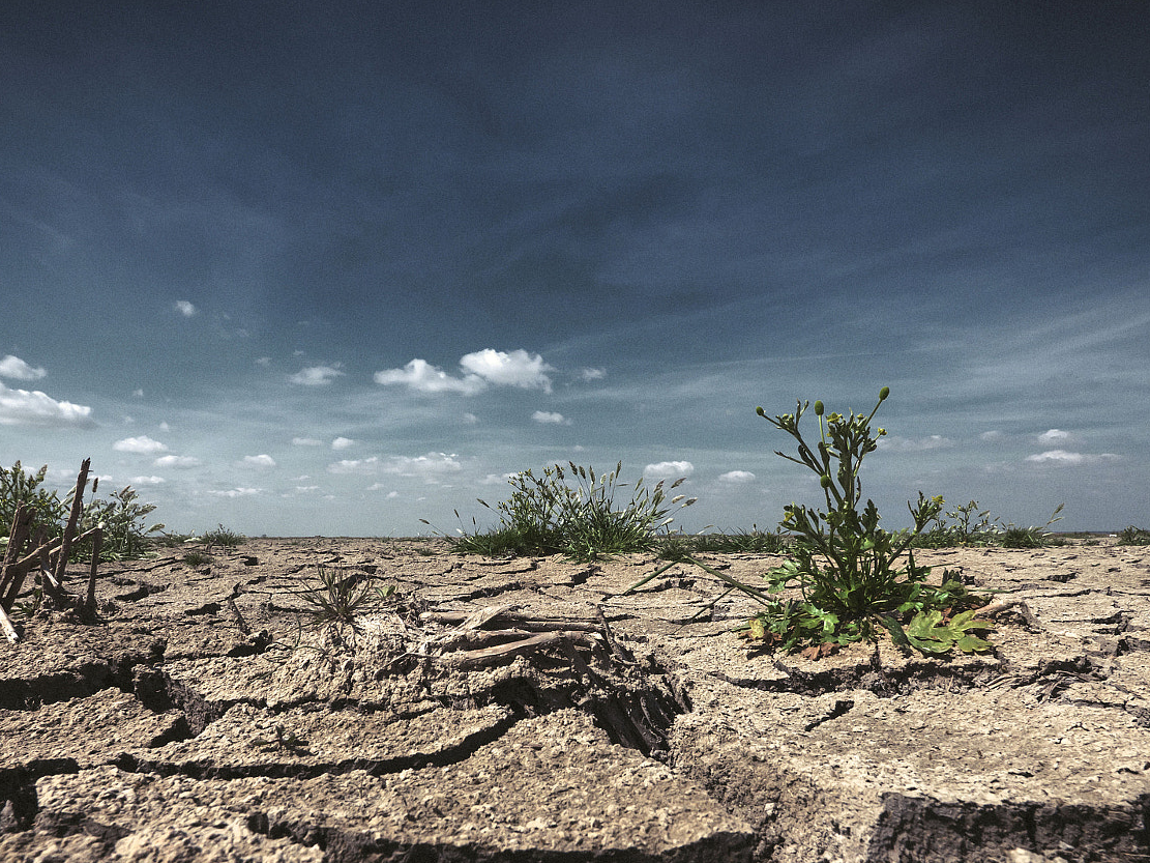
the broken wooden stick located at x=512, y=650 z-depth: 28 inches
